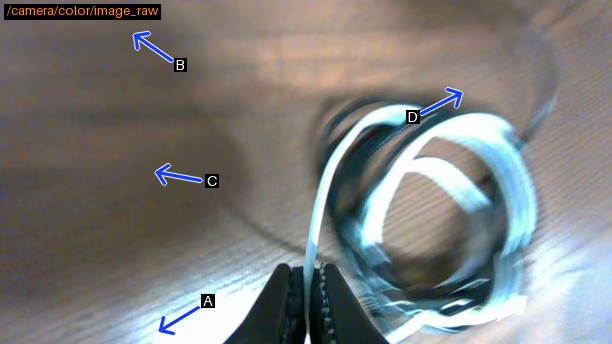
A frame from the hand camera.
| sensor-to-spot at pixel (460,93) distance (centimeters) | 18 |
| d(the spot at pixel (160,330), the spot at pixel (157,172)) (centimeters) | 6 |
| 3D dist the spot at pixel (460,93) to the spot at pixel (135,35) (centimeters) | 16 |
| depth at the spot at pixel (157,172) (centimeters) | 11 |
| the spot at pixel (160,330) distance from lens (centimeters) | 11 |
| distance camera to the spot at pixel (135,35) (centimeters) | 11 |
